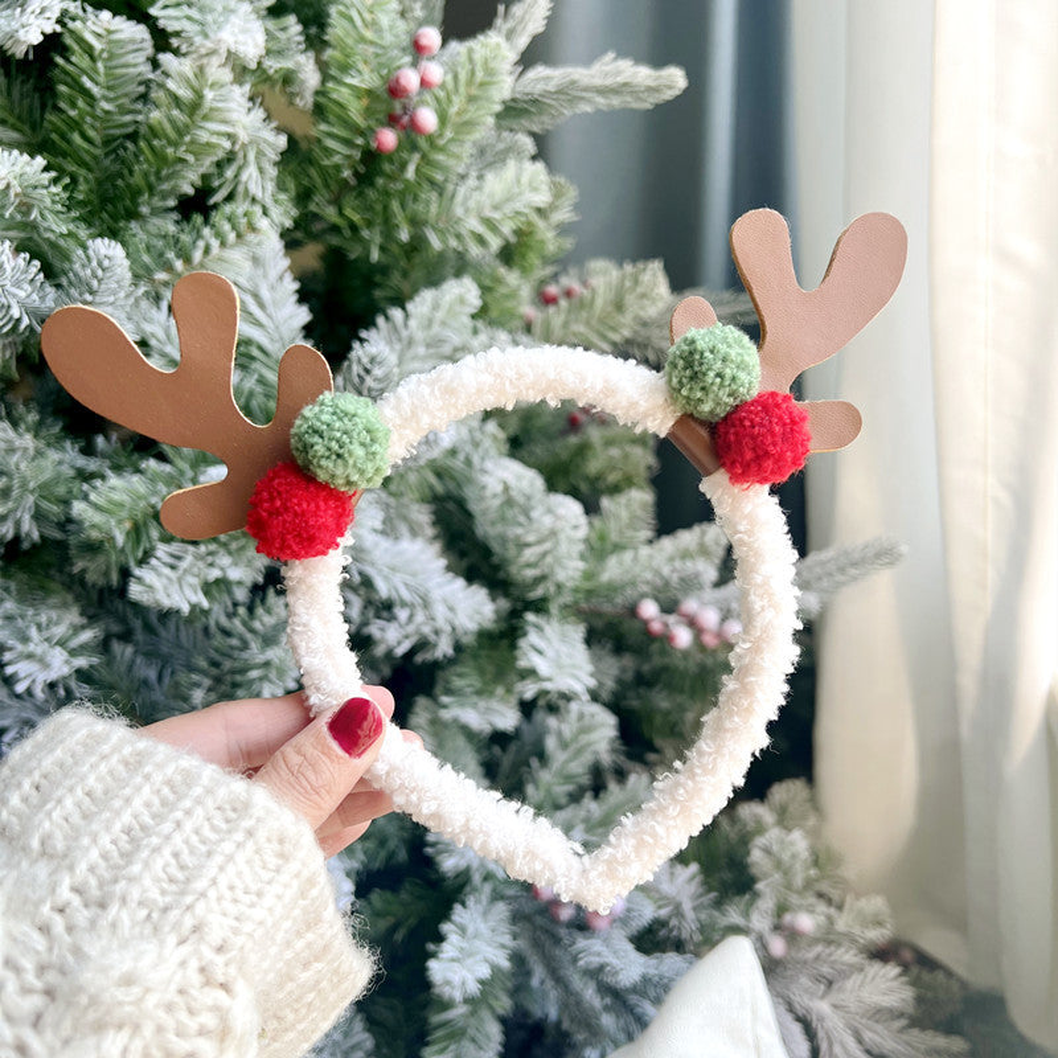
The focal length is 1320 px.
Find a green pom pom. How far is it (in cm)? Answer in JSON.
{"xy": [713, 370], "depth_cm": 41.0}
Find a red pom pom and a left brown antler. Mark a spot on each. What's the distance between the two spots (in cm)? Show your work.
Red pom pom: at (296, 515), depth ≈ 41.1 cm
Left brown antler: at (187, 394), depth ≈ 41.8 cm
Gap in the image plane ≈ 5.2 cm
Depth gap = 41.8 − 41.1 = 0.7 cm
Distance = √(gap in the image plane² + depth gap²) = √(5.2² + 0.7²) = 5.2 cm
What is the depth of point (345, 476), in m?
0.413
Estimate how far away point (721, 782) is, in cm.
43.5
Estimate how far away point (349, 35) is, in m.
0.453
